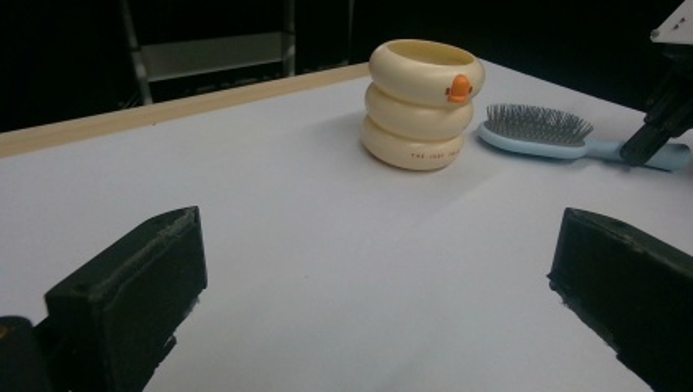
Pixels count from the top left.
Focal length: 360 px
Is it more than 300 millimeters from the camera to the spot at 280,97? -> Yes.
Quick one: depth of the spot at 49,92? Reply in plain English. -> In camera coordinates, the spot at 49,92 has a depth of 1145 millimeters.
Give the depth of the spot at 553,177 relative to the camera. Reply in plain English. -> In camera coordinates, the spot at 553,177 has a depth of 363 millimeters.
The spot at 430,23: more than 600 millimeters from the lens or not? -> Yes.
